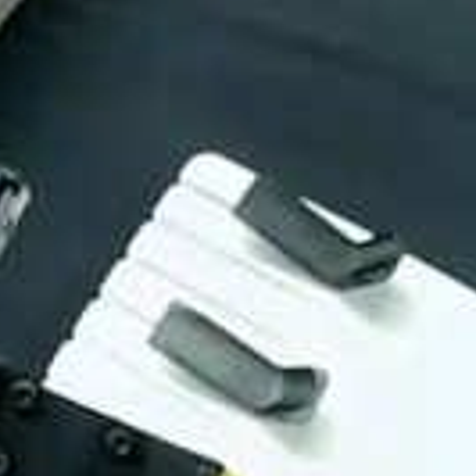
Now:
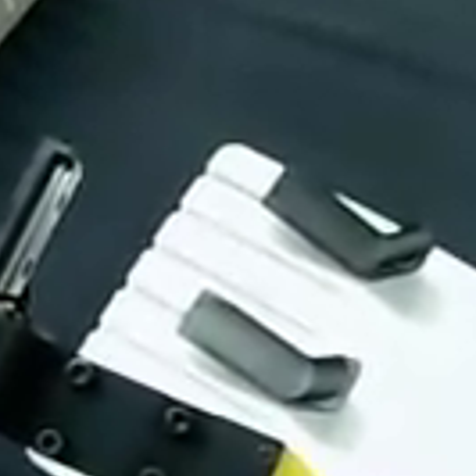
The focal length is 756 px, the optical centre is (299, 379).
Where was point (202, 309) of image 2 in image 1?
[172, 320]
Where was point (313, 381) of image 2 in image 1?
[283, 391]
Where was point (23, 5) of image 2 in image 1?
[0, 14]
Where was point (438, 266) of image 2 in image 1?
[410, 275]
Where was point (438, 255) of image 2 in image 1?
[409, 264]
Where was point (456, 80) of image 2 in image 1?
[433, 85]
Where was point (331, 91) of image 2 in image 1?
[306, 97]
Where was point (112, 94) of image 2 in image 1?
[88, 103]
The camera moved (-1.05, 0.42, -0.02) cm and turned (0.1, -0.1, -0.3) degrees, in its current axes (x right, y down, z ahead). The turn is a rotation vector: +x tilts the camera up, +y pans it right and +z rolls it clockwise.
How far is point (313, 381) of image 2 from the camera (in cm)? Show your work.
Same point in image 1: (283, 391)
Lens distortion: small
Corrected for the turn = (283, 391) rotated by (-0.1, 0.1, 0.3) degrees = (284, 392)
Shift in x = 284 - 313 = -29 px
Pixels from centre = 284 - 299 = -15 px
Depth = (focal length · move right - pixels from centre · move ahead) / shift = (756 · (-1.05) - (-15) · (-0.02)) / (-29) = (-793.8 - 0.3) / (-29) = -794.1 / (-29) = 27.4 cm
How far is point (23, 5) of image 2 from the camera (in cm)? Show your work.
Same point in image 1: (0, 14)
Lens distortion: too large to triangulate
Estimated depth ≈ 34.4 cm
